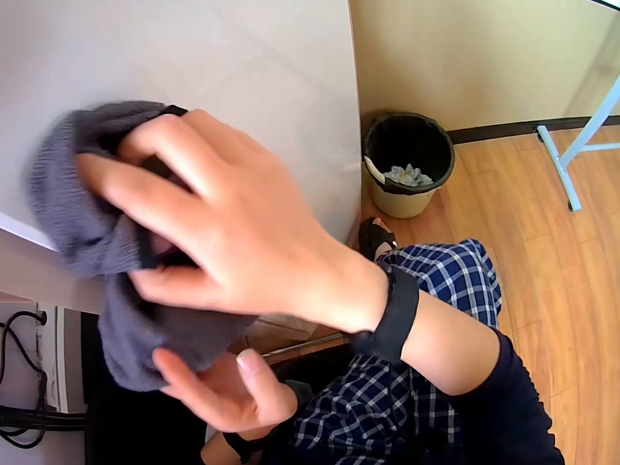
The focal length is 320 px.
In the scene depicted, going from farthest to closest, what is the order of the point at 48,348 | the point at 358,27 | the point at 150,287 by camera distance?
the point at 358,27 → the point at 48,348 → the point at 150,287

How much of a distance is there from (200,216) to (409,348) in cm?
17.0

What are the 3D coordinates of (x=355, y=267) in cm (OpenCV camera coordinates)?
(2.6, 1.9, 17.7)

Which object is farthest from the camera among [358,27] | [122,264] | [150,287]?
[358,27]

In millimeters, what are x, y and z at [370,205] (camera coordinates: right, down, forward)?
(221, -98, 1145)

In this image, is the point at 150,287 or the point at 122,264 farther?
the point at 150,287

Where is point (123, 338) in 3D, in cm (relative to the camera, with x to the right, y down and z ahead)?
(-8.6, 5.0, 12.3)

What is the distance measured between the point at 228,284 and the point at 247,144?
68 millimetres

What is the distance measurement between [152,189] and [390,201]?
3.444 ft

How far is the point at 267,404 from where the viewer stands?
0.172 meters

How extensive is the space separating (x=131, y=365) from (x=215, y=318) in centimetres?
5.2

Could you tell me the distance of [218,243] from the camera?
12.3 centimetres

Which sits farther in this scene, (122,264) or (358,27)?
(358,27)

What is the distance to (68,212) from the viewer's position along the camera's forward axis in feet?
0.292

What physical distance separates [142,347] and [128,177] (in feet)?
0.254

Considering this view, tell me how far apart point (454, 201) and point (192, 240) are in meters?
1.169

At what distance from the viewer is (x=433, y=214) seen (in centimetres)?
112.6

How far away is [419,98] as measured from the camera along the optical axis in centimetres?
90.2

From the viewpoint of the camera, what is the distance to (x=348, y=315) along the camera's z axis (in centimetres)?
17.7

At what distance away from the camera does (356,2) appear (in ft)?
1.855

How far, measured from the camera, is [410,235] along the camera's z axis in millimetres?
1127

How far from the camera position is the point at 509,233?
1.042 meters
